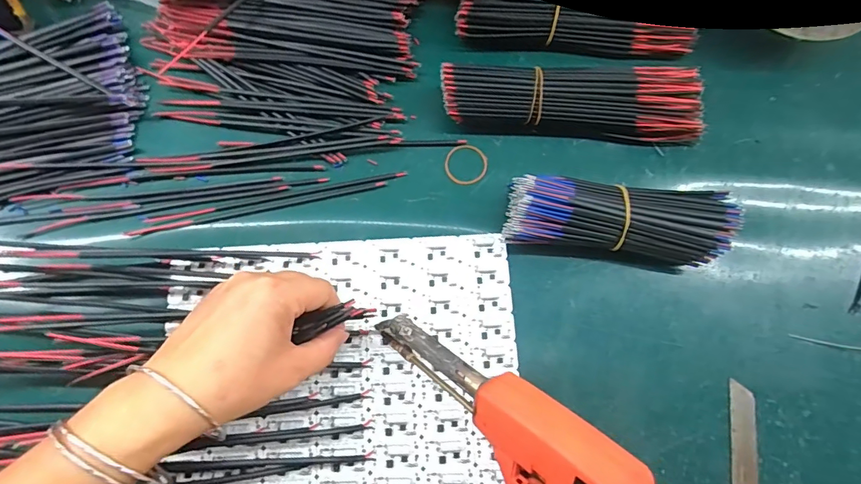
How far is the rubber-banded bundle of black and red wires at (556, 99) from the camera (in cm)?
34.1
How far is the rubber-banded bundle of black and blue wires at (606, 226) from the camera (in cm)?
31.7
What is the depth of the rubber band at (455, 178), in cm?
34.9
